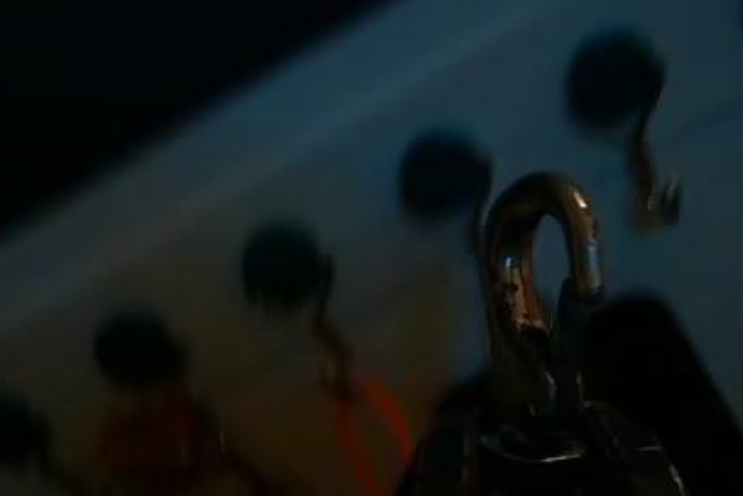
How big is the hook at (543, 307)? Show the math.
True size ≈ 3.4 cm
Opposite edges: (543, 172), (543, 418)
Size in the image = 418 − 172 = 246 px
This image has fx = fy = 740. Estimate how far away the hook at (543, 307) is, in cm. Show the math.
Distance from the camera = focal length × true size ÷ size in the image = 740 × 3.4 ÷ 246 = 10.2 cm
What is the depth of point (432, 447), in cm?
9.3
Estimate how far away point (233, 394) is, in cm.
18.0
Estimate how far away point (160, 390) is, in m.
0.177
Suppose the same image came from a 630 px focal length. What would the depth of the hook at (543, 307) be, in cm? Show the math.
Distance from the camera = focal length × true size ÷ size in the image = 630 × 3.4 ÷ 246 = 8.7 cm
